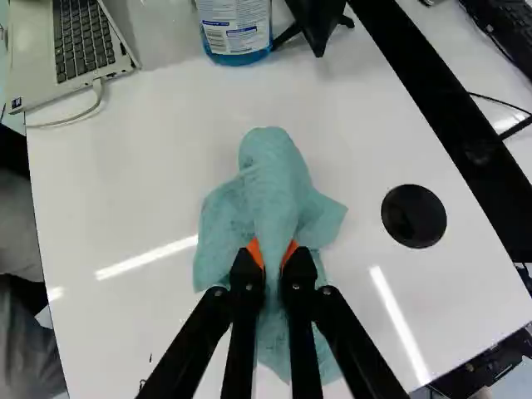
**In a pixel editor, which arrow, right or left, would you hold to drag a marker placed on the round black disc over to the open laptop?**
left

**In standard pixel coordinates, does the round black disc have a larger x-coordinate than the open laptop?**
yes

